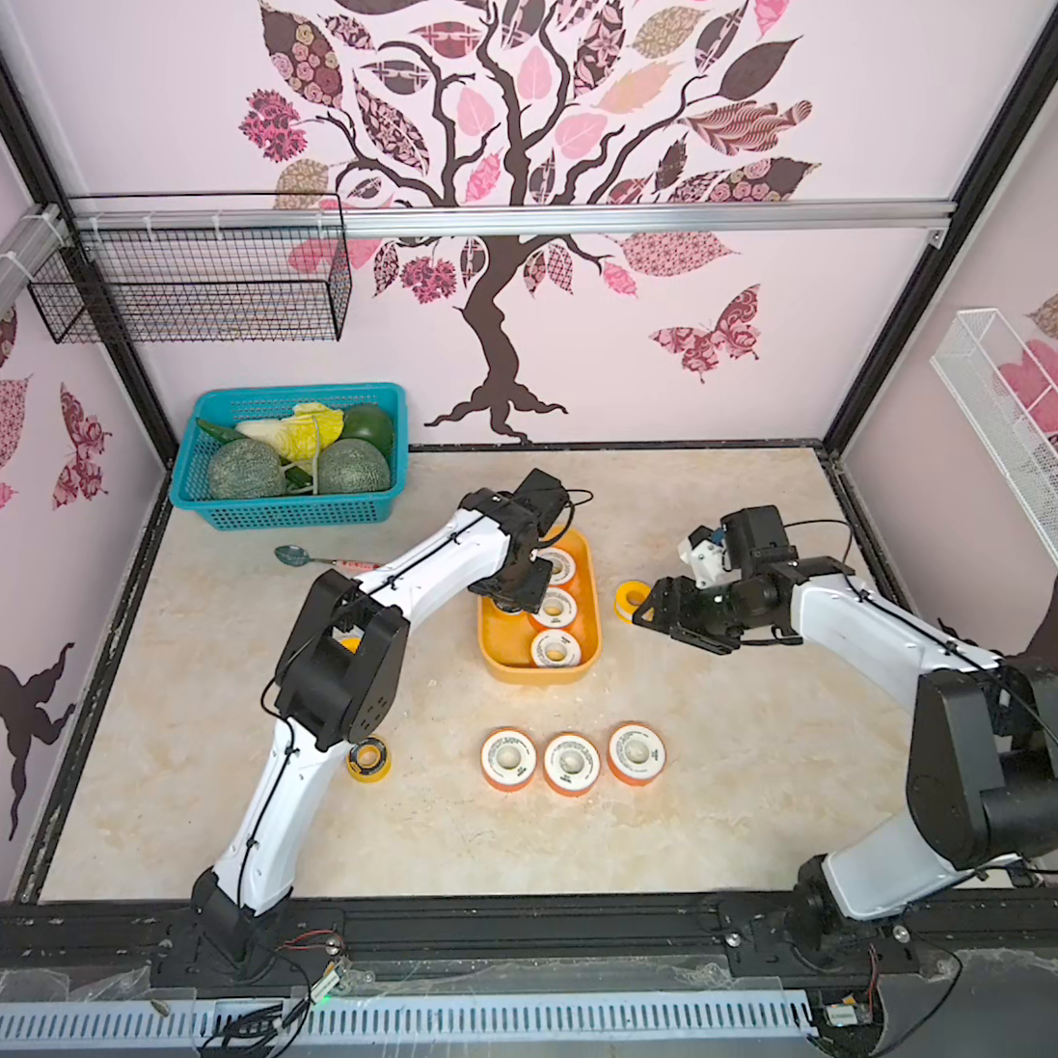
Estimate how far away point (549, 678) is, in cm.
94.1
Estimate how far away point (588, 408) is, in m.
1.229
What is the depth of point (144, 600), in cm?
104.5
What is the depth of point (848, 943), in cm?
68.8
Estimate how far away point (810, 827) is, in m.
0.837
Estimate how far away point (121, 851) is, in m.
0.824
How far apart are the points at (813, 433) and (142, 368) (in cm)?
115.2
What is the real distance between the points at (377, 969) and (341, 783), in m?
0.207
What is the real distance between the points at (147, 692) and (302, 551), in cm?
28.9
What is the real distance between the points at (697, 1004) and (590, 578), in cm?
49.6
